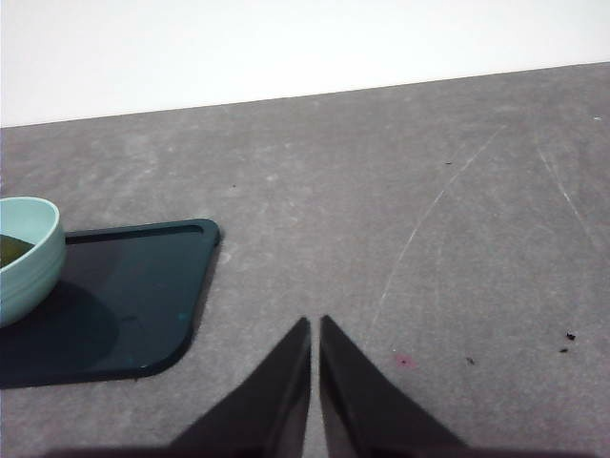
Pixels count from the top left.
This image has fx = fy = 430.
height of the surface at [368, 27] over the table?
Roughly 87 millimeters.

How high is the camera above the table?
Roughly 207 millimeters.

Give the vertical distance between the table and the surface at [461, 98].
Roughly 0 millimeters.

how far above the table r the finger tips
Roughly 113 millimeters.

